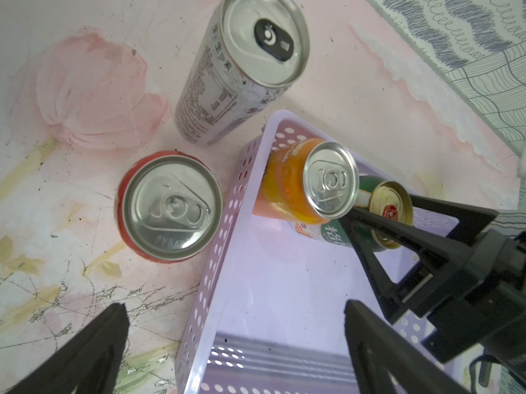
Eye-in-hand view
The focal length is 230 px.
For someone standing behind the camera and looking the same way, is the slim can @ (168, 206) to their right or left?
Answer: Left.
Would pushing the orange can @ (310, 181) to the right, as seen from the camera, move it toward the slim can @ (168, 206)?
Answer: No.
